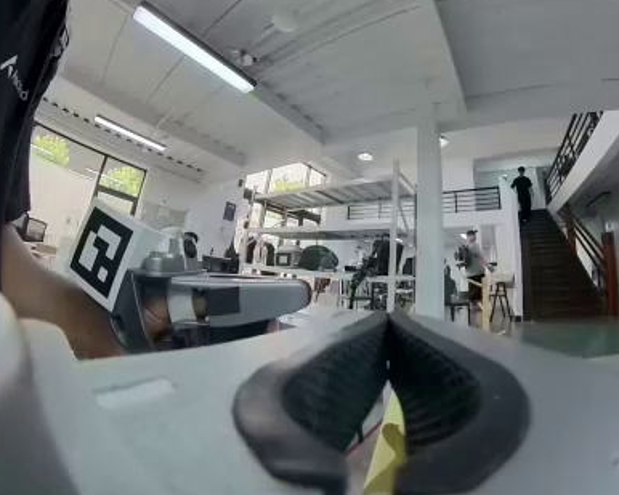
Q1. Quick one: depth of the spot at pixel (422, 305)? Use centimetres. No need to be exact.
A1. 231 centimetres

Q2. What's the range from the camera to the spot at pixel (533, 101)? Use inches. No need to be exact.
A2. 61 inches

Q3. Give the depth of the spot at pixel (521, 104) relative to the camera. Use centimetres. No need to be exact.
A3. 165 centimetres

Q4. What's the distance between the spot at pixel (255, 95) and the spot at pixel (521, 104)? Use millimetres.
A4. 3172 millimetres

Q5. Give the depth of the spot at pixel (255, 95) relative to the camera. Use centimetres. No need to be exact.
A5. 263 centimetres

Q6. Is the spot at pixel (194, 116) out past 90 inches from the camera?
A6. yes

